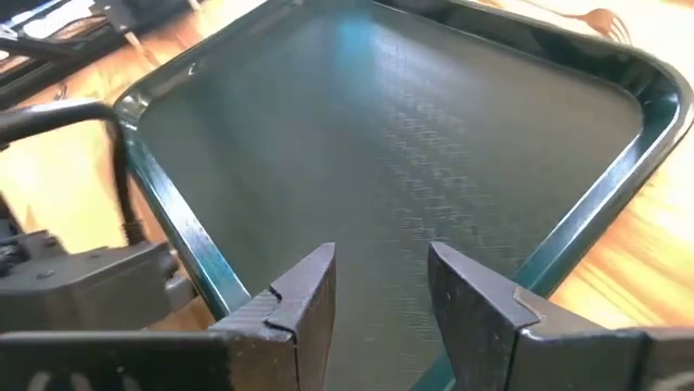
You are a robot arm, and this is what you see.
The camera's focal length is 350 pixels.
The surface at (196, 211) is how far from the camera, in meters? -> 0.296 m
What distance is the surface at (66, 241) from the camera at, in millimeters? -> 311 mm
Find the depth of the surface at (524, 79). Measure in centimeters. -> 30.0 cm
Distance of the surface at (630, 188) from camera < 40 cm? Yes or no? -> yes
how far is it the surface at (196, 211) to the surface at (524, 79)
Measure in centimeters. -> 30.0 cm
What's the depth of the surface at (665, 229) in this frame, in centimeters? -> 20.8 cm
